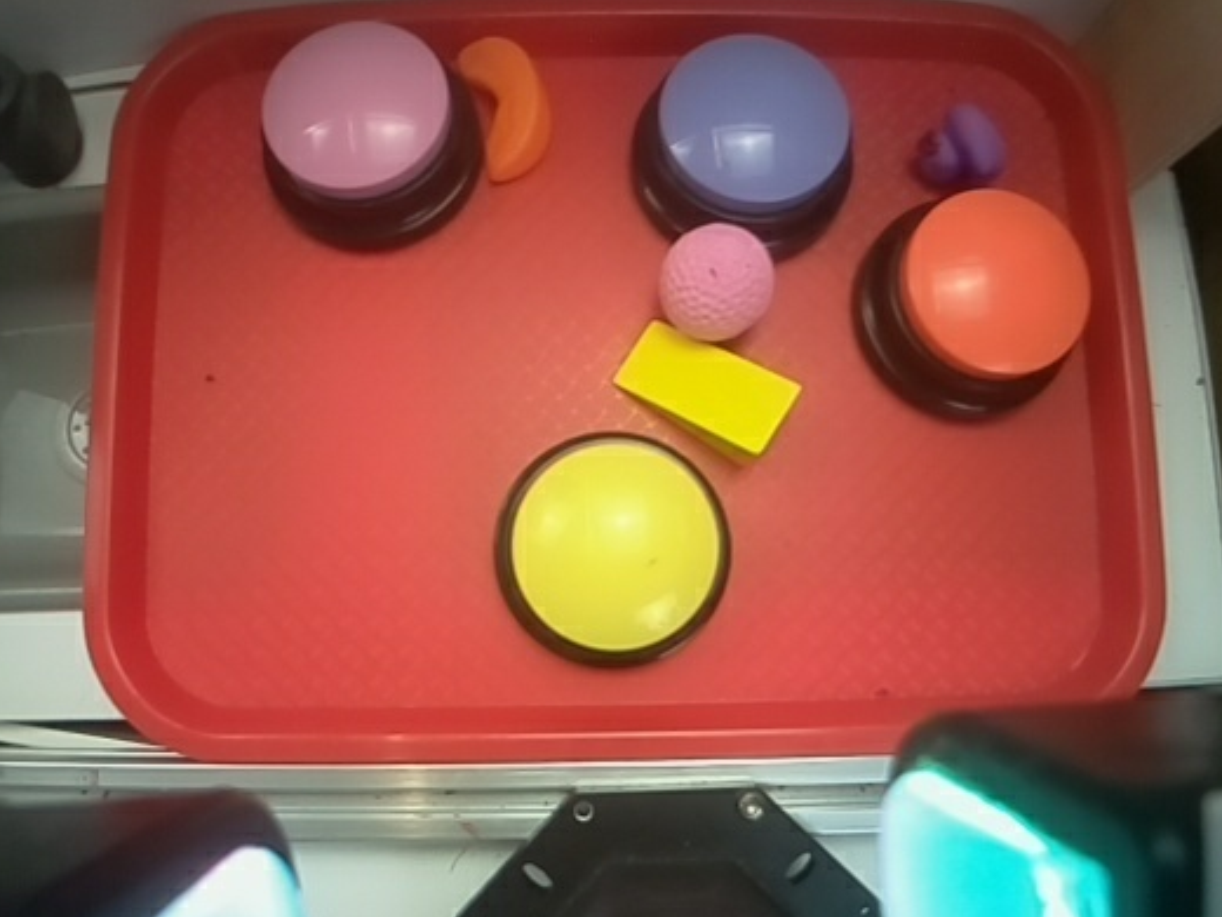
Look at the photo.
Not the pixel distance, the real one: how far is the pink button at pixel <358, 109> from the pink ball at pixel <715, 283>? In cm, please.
14.7 cm
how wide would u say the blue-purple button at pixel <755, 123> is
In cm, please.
8.1 cm
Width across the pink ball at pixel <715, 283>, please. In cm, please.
4.1 cm
